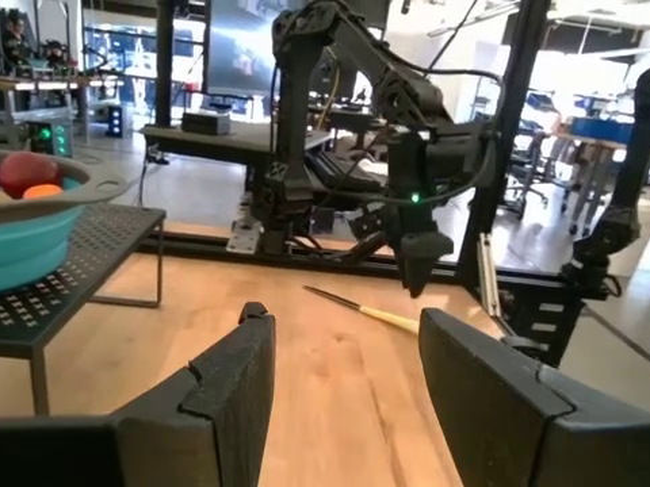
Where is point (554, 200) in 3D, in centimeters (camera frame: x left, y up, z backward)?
(-260.3, 48.4, -508.7)

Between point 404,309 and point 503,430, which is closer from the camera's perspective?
point 503,430

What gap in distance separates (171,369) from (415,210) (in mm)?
344

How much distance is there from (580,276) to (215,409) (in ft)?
3.046

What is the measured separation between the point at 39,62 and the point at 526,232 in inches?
197.10

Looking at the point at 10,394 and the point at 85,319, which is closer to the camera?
the point at 10,394

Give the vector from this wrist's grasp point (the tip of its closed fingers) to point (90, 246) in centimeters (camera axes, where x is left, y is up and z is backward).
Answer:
(23.4, 1.7, -30.5)

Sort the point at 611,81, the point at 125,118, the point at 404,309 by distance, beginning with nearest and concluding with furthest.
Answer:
the point at 404,309 → the point at 611,81 → the point at 125,118

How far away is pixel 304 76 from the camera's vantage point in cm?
68.6

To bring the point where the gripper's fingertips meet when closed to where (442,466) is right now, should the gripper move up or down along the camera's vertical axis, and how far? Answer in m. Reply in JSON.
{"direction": "down", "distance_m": 0.183}

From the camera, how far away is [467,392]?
0.266ft

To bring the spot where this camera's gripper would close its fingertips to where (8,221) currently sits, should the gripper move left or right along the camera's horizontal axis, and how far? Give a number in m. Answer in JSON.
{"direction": "left", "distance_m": 0.206}

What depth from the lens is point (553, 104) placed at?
14.735 feet

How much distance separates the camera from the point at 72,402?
401 millimetres

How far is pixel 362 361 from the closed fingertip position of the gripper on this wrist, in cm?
45.0

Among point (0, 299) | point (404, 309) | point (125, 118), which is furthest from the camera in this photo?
point (125, 118)

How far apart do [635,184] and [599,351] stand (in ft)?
6.619

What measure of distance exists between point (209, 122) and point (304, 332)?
2.673 feet

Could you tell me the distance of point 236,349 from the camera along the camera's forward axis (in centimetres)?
8.1

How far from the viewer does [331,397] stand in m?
0.467

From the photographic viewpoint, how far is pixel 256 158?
45.27 inches

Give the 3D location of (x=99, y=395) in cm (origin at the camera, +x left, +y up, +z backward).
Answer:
(22.2, -15.0, -41.7)

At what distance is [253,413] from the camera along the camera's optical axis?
81mm

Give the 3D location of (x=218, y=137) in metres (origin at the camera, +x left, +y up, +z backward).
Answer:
(0.293, 0.291, -1.191)

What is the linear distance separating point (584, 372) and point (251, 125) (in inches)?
76.71

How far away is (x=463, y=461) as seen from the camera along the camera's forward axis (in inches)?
3.29

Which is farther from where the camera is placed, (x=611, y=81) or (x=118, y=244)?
(x=611, y=81)
